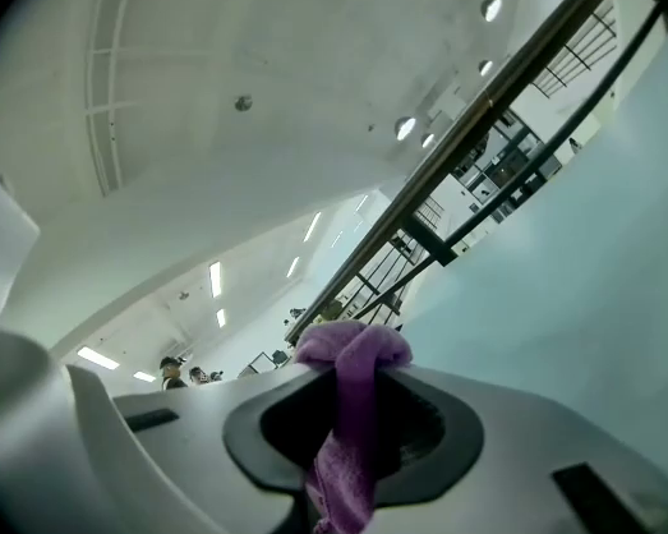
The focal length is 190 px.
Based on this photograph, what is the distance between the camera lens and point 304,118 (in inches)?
106.54

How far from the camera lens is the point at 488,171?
16.313ft

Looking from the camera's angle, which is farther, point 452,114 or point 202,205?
point 452,114

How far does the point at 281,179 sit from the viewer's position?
8.930ft

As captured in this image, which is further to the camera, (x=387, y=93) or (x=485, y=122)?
(x=387, y=93)

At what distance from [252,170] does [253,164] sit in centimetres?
13.9

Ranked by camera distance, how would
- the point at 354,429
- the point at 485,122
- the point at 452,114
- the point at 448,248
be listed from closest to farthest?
the point at 354,429, the point at 485,122, the point at 448,248, the point at 452,114

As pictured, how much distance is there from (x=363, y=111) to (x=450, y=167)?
4057mm

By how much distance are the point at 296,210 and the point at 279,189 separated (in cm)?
39.4

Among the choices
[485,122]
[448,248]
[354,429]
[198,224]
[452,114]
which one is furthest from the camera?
[452,114]

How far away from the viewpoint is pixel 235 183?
2261 millimetres

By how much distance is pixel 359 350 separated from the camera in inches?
3.95

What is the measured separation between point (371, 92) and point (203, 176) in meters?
3.416

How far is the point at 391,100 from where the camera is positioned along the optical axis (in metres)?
3.382

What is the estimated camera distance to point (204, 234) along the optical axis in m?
1.810

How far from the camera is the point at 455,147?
0.408m

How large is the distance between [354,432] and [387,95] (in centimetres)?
504.9

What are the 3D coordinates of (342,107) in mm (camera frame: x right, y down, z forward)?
(103, -2940, 2953)

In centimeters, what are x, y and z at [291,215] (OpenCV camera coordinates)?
(-59.9, -72.3, 265.0)

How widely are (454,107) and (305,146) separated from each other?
15.010ft

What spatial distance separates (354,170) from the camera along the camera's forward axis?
4.010 meters

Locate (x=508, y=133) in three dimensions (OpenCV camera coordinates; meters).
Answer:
(5.574, -4.374, 3.972)

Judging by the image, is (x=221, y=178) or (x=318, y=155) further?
(x=318, y=155)
